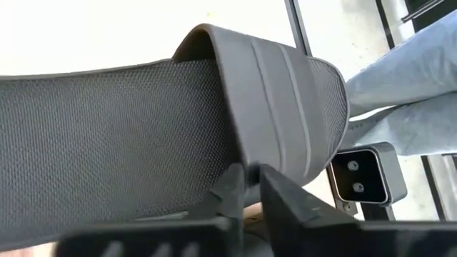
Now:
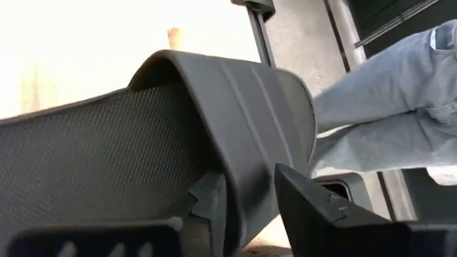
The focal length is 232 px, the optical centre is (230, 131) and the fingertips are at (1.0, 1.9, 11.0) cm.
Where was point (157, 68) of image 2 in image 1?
[197, 43]
